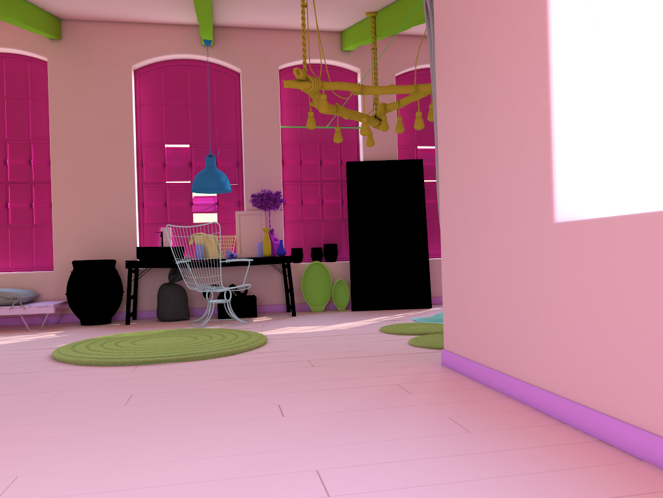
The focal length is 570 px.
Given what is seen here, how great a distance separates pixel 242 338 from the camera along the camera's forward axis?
17.5 ft

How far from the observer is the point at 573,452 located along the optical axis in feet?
7.40

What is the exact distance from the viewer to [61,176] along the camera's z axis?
781cm

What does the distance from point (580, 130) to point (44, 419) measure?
3050 mm

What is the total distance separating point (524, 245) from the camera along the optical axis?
9.73 ft

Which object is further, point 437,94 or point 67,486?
point 437,94

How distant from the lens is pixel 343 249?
28.8 feet

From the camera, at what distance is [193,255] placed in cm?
834

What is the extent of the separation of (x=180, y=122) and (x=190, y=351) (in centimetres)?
462

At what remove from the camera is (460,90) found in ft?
12.1

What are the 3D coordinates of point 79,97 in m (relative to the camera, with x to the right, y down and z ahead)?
(-3.44, -2.16, 7.86)

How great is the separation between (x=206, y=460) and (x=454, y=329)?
6.88ft

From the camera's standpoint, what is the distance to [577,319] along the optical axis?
2.55 m

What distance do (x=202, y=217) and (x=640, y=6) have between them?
10355mm

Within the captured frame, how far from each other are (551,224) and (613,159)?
50cm

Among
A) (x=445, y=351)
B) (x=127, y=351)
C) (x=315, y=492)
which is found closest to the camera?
(x=315, y=492)

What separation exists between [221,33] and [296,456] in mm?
7275

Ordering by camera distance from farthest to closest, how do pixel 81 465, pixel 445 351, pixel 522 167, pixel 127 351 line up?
pixel 127 351 > pixel 445 351 > pixel 522 167 > pixel 81 465

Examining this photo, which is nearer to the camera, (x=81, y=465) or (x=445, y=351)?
(x=81, y=465)

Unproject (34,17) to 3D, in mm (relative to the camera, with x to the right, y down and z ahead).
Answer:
(-3449, -2759, 6671)

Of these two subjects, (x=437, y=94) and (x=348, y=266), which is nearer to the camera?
(x=437, y=94)

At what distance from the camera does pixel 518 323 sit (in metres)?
3.05

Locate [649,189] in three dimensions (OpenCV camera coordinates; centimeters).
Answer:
(160, -33, 289)
